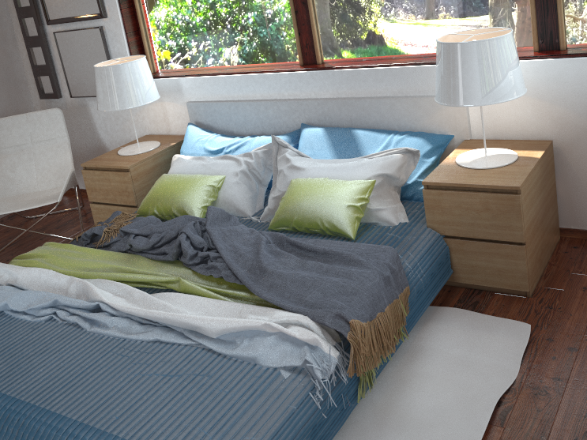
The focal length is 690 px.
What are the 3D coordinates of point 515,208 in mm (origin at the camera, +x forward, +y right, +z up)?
(2910, 921, 53)

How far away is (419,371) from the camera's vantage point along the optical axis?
269cm

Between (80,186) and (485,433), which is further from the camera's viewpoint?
(80,186)

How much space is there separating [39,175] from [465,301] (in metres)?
3.08

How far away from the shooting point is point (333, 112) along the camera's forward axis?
3885 millimetres

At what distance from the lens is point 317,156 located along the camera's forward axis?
374 cm

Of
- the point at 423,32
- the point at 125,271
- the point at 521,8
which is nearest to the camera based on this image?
the point at 125,271

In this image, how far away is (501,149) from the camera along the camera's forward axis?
3284mm

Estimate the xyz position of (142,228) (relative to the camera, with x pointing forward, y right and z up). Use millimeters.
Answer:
(3328, -723, -39)

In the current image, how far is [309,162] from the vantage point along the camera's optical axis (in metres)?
3.53

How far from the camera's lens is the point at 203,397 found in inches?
89.4

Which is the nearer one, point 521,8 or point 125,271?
point 125,271

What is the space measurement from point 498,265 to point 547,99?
0.85 meters

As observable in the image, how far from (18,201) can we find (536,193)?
3328 millimetres

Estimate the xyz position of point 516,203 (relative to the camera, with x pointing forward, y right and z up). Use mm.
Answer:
(2899, 921, 73)

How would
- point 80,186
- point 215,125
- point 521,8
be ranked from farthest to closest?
point 80,186, point 215,125, point 521,8

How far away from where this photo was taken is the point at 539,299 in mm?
3040

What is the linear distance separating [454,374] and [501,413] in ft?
0.80

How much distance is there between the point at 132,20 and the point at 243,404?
10.5ft

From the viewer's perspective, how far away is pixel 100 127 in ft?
16.6

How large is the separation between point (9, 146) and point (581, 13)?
3.74 m

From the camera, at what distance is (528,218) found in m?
2.99

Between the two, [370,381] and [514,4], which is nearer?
[370,381]
